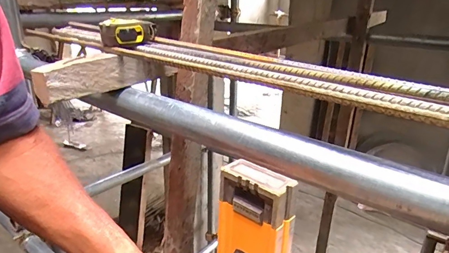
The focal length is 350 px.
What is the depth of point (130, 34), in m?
0.499
